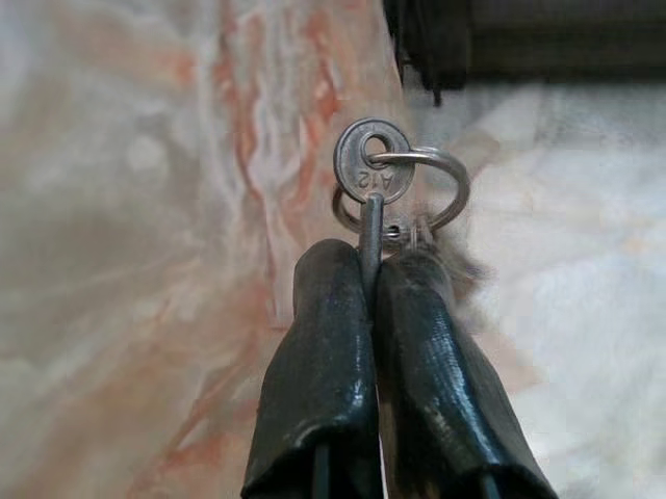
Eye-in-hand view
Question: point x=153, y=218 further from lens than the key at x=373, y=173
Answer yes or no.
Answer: yes

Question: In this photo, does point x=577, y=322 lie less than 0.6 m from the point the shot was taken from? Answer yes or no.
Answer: no

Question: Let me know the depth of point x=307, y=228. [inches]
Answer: Its depth is about 16.1 in.

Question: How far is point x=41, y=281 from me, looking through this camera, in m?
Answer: About 0.200 m.

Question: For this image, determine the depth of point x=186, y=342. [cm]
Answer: Somewhere near 28.7 cm.

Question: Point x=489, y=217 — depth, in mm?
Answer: 1018 mm, roughly.

